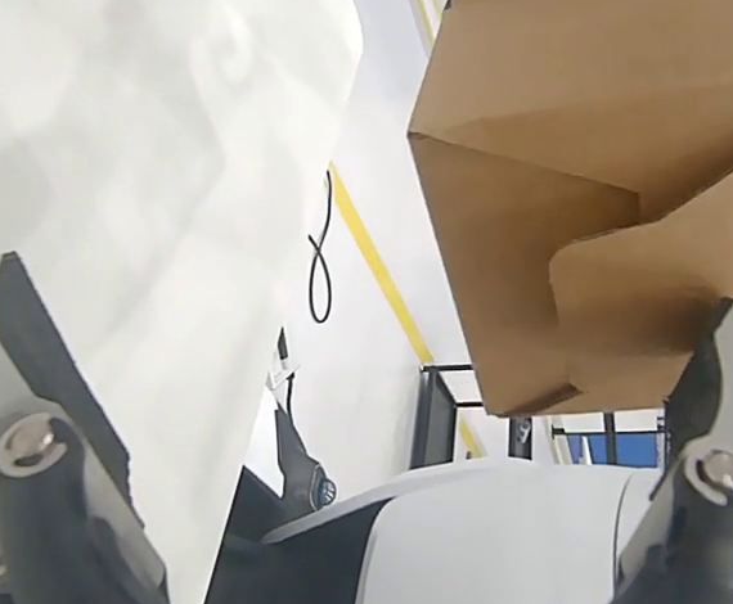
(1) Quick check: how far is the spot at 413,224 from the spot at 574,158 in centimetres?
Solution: 260.0 cm
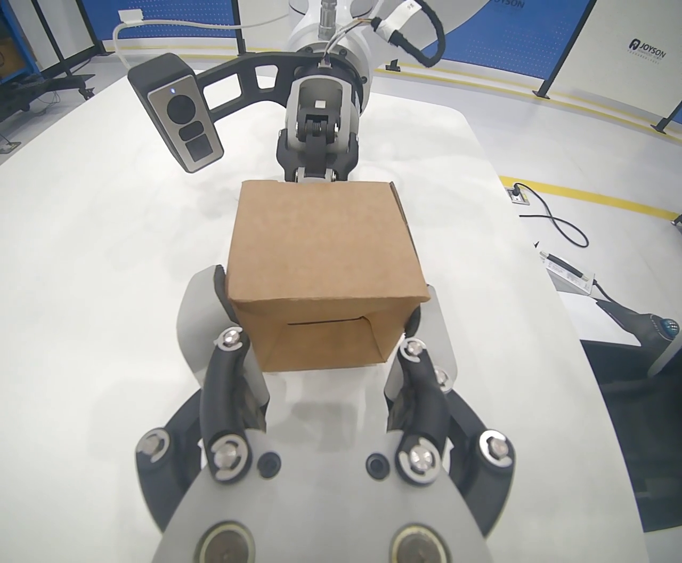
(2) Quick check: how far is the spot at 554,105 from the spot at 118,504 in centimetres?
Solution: 359.0 cm
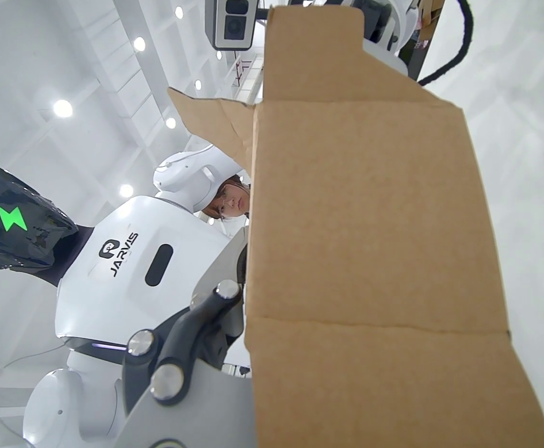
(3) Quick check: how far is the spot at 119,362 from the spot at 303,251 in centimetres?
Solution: 43.6 cm
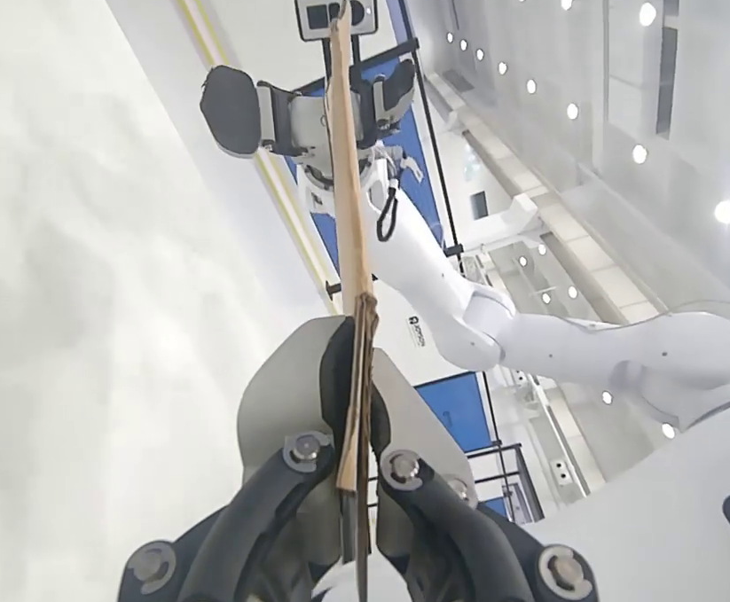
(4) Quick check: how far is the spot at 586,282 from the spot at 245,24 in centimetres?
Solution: 458.2 cm
